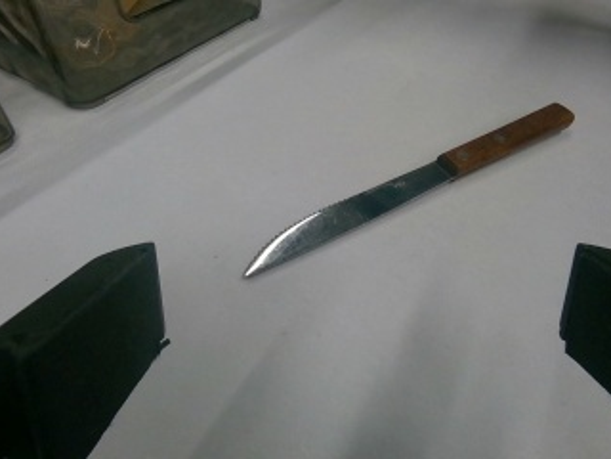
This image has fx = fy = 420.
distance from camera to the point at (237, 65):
0.243 metres
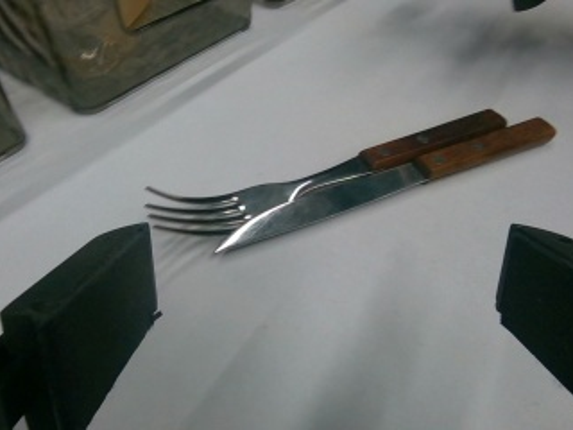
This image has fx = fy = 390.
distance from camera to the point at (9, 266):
0.145 metres
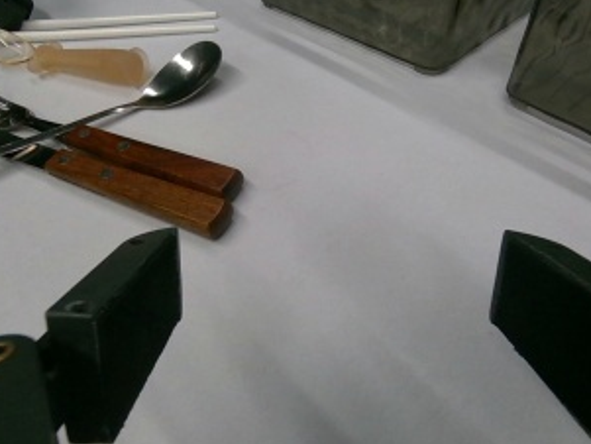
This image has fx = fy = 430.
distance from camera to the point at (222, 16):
0.289 metres
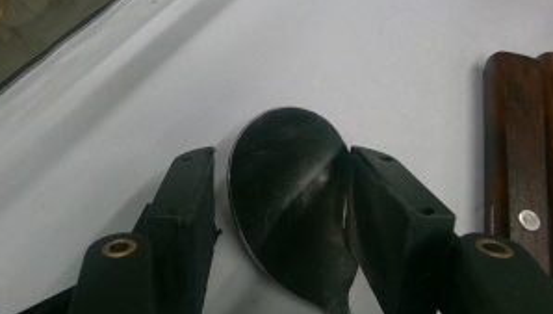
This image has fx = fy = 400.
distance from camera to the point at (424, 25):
0.156 metres
